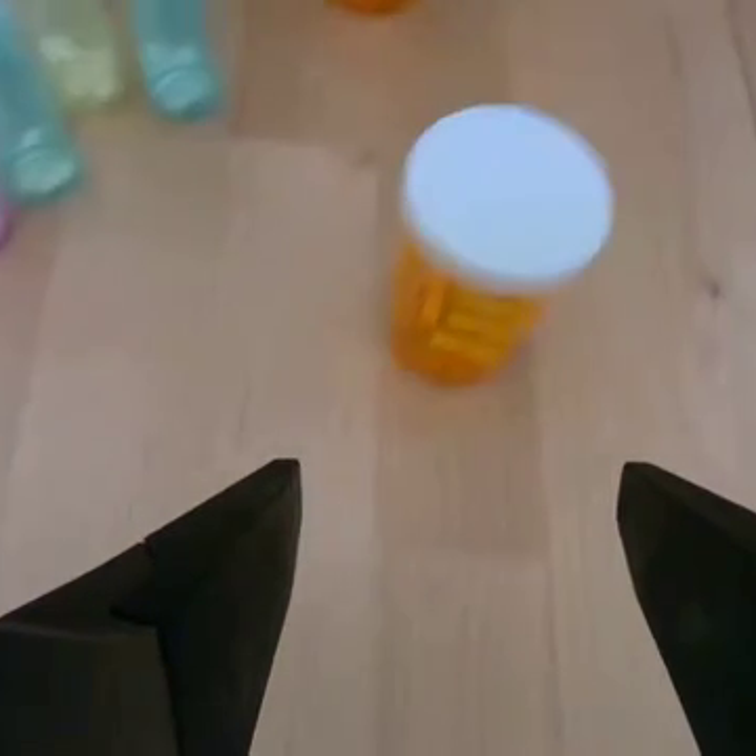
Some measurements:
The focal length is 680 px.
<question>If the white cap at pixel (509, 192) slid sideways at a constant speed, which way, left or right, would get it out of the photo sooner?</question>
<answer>right</answer>
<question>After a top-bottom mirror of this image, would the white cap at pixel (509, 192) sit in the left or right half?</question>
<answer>right</answer>
